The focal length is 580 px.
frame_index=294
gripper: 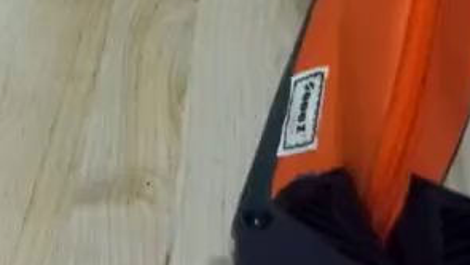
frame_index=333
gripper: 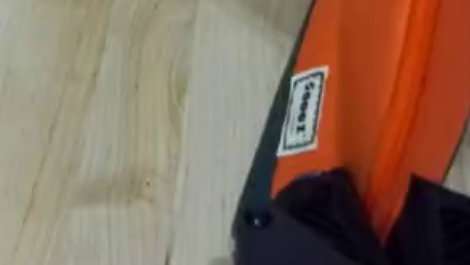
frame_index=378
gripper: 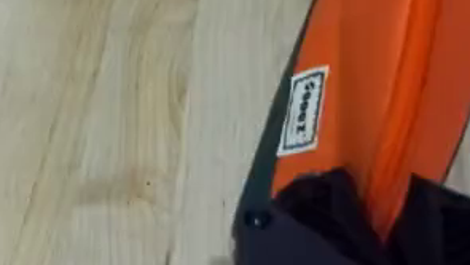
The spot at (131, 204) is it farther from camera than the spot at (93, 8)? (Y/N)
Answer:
N
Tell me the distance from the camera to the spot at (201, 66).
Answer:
Around 0.296 m
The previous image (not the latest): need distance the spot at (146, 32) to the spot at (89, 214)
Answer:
Around 0.101 m
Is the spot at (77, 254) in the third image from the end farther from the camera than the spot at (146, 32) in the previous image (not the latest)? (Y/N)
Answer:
N
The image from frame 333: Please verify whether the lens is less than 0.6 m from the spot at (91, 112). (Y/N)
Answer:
Y
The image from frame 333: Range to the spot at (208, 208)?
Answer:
Around 0.263 m
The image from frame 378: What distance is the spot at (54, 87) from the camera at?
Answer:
Around 0.288 m
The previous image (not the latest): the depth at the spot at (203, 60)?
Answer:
Around 0.298 m
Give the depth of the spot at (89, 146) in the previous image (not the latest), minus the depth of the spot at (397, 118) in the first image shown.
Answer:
0.100 m
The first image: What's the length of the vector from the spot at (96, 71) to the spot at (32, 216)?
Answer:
Around 0.079 m
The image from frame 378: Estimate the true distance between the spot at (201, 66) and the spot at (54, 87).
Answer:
Around 0.074 m
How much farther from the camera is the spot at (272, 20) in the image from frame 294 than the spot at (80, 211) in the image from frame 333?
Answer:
0.050 m
